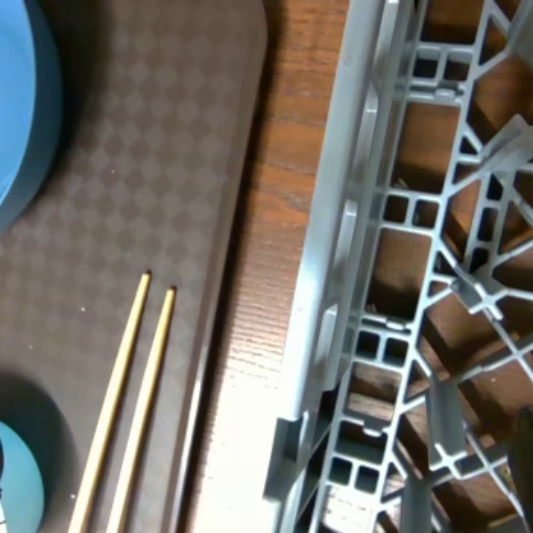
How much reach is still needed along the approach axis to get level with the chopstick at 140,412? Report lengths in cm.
16.3
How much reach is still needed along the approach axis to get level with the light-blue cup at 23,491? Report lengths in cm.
15.5
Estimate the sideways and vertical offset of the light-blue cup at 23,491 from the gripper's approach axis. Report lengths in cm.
15.3 to the left and 18.9 down
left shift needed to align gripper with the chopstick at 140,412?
Yes.
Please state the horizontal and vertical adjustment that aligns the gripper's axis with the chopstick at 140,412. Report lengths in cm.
7.3 to the left and 13.1 down
